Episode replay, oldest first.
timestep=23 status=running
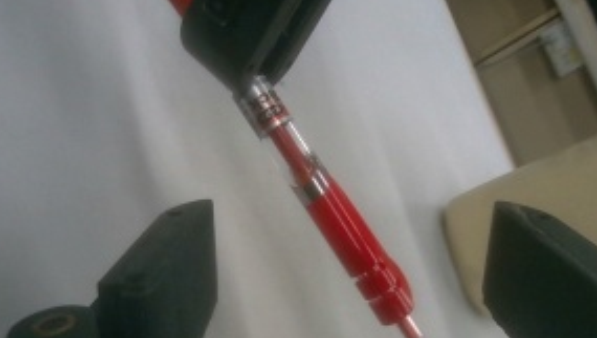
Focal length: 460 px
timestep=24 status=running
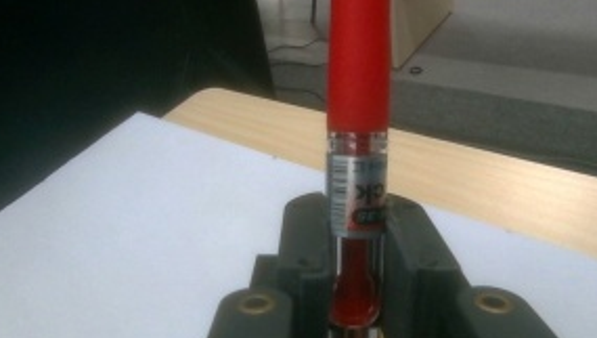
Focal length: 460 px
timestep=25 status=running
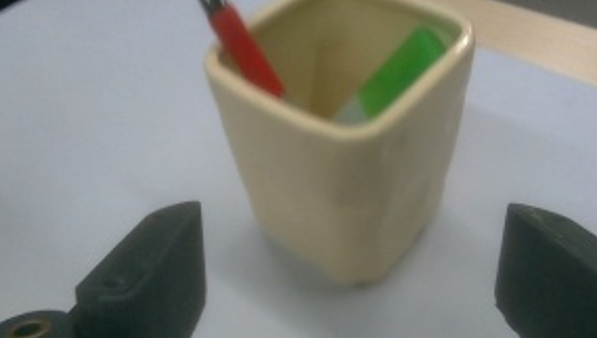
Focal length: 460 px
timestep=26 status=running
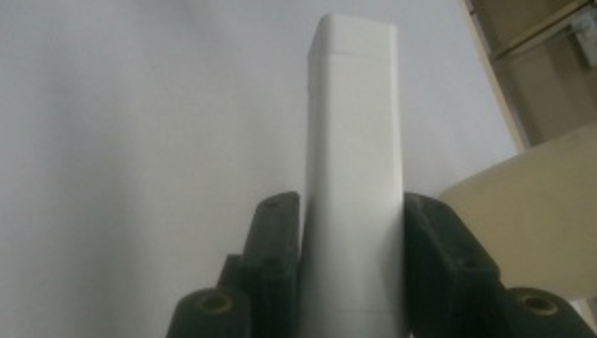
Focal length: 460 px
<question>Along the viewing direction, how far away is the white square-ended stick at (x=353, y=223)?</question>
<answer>79 millimetres</answer>
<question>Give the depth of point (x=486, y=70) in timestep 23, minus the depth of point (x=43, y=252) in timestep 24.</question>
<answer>1249 millimetres</answer>
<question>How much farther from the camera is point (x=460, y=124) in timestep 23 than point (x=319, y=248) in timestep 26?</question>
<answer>332 millimetres</answer>
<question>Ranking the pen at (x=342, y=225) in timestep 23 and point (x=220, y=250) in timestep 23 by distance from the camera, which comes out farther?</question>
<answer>point (x=220, y=250) in timestep 23</answer>
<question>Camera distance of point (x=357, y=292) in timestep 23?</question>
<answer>212 millimetres</answer>
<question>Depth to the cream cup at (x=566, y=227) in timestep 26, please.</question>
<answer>221 millimetres</answer>
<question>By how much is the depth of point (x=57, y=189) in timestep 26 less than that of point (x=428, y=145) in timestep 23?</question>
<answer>197 millimetres</answer>
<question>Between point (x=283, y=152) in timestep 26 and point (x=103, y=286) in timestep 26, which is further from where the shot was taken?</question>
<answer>point (x=283, y=152) in timestep 26</answer>
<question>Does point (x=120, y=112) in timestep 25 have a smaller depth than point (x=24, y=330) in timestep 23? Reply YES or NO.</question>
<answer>NO</answer>
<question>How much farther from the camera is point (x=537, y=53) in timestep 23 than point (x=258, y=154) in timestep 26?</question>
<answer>1258 millimetres</answer>
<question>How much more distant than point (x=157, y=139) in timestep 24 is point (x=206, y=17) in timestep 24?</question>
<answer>702 millimetres</answer>
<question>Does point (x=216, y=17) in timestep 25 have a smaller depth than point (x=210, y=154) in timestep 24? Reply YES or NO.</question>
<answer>YES</answer>
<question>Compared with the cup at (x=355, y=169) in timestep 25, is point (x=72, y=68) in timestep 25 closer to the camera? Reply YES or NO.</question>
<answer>NO</answer>
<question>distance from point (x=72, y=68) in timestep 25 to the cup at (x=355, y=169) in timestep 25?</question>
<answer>309 millimetres</answer>
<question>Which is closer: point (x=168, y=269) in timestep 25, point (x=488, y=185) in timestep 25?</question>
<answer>point (x=168, y=269) in timestep 25</answer>
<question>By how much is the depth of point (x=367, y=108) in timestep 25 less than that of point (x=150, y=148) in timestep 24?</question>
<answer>248 millimetres</answer>
